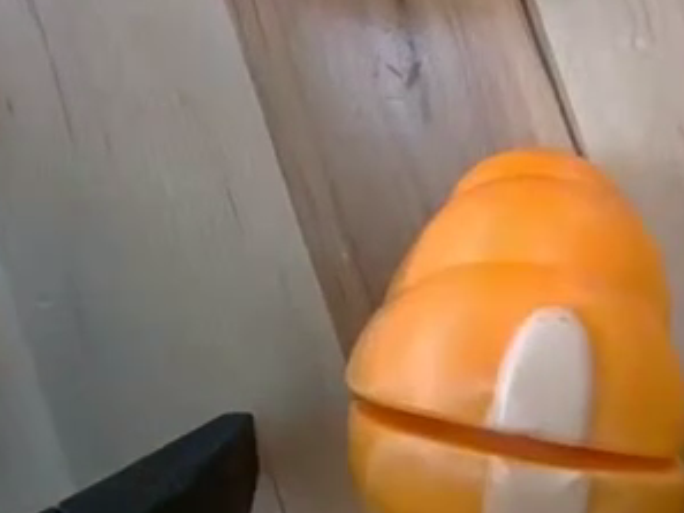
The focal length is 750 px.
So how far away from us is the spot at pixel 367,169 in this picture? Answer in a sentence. The image puts the spot at pixel 367,169 at a depth of 11cm.
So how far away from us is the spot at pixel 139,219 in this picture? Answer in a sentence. The image puts the spot at pixel 139,219 at a depth of 12cm.
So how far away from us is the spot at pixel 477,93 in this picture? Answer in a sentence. The image puts the spot at pixel 477,93 at a depth of 11cm.
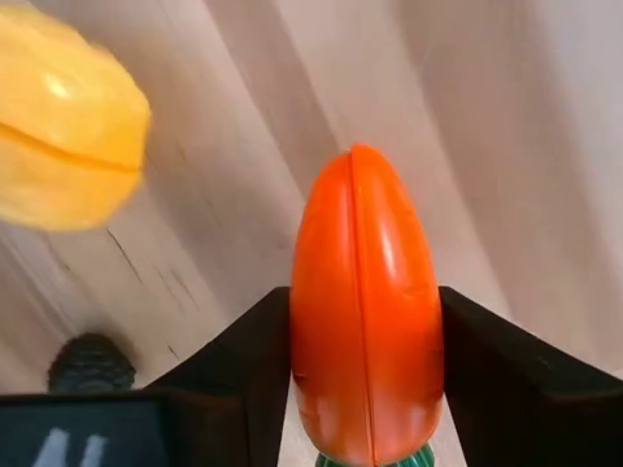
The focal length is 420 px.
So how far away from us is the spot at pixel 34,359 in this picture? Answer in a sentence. The image puts the spot at pixel 34,359 at a depth of 17cm.
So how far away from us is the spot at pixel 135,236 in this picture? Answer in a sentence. The image puts the spot at pixel 135,236 at a depth of 14cm.
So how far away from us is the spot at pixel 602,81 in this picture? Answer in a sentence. The image puts the spot at pixel 602,81 at a depth of 11cm.
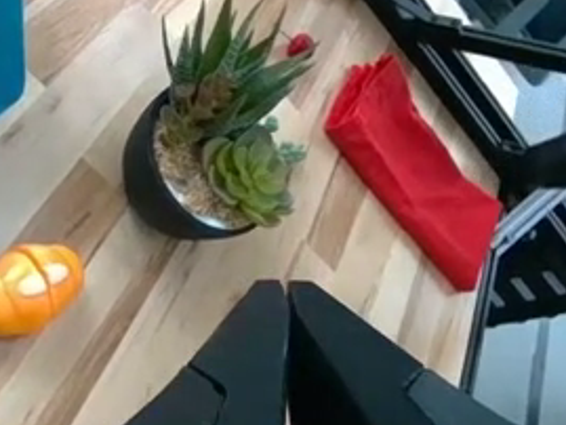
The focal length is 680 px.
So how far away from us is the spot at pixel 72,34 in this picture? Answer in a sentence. The image puts the spot at pixel 72,34 at a depth of 44cm.
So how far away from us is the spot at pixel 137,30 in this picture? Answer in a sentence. The image puts the spot at pixel 137,30 at a depth of 49cm.
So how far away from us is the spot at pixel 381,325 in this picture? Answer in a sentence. The image puts the spot at pixel 381,325 at a depth of 60cm.
